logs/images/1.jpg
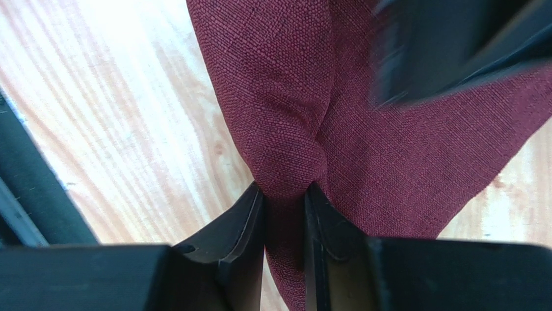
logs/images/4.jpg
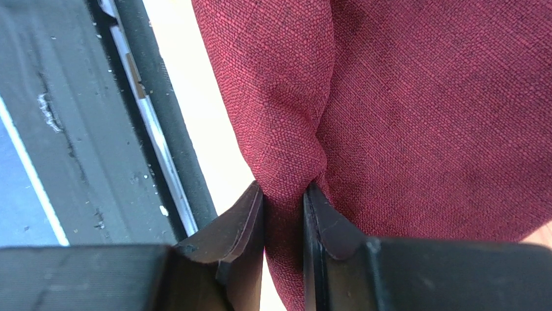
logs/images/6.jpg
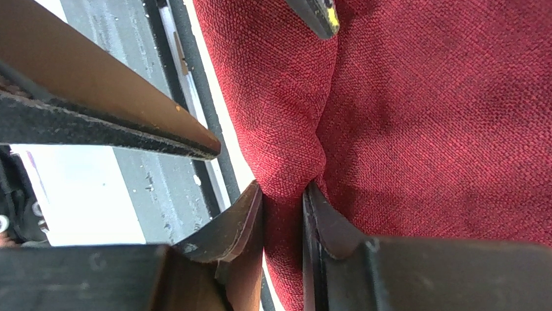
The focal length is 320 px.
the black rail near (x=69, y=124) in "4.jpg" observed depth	8.6 in
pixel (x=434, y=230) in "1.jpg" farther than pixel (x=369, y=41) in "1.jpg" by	1.5 in
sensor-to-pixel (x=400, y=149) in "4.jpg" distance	5.2 in
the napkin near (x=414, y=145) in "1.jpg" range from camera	6.1 in
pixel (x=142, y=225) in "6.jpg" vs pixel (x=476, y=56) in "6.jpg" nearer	pixel (x=476, y=56) in "6.jpg"
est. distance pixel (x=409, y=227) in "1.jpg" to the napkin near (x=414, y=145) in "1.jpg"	1.8 in
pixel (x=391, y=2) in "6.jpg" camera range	4.2 in
